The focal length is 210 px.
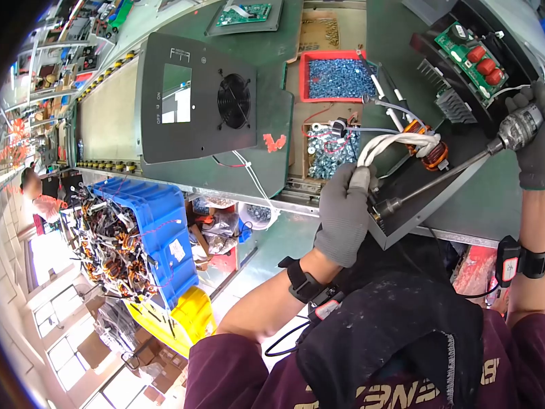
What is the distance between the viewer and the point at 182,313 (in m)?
0.669

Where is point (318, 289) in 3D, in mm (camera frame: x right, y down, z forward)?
(55, 105, 240)

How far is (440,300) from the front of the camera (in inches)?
6.21

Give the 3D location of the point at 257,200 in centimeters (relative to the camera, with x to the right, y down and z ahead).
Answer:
(-3.7, -0.9, 53.1)

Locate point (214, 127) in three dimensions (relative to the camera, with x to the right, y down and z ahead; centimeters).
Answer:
(-10.3, -13.2, 33.7)

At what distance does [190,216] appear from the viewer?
1147mm

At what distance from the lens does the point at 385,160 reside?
1.250 feet

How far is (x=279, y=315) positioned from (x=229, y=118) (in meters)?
0.343

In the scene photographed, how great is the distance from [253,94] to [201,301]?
30.85 inches

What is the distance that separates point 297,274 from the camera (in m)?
0.249

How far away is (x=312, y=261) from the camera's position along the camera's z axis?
244 mm

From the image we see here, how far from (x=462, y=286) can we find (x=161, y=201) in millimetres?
951

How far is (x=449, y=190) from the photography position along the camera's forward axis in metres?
0.185

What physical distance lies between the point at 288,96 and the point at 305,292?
0.388m

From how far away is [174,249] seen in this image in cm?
64.8

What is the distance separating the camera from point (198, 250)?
46.44 inches
